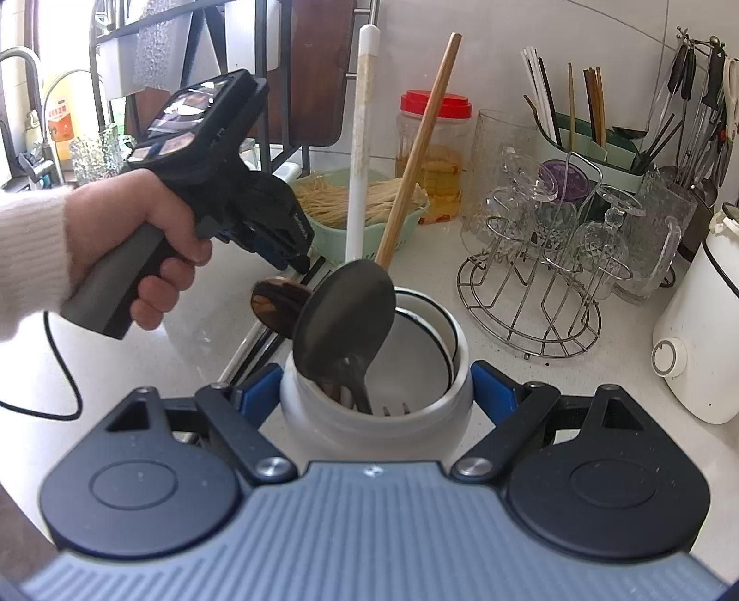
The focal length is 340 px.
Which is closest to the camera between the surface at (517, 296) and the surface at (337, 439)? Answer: The surface at (337, 439)
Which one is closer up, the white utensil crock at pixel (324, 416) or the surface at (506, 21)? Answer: The white utensil crock at pixel (324, 416)
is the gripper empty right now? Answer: No, it's holding a white pot.
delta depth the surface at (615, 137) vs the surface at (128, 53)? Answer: 7.6 cm
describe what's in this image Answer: A gripper is closed around a white pot holding bowls and utensils on a kitchen counter, with a hand holding another black gripper device at left and glasses, a red-lidded jar and more utensils behind.
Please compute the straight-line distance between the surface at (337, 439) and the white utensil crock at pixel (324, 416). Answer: 0.8 cm
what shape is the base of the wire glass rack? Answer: Round
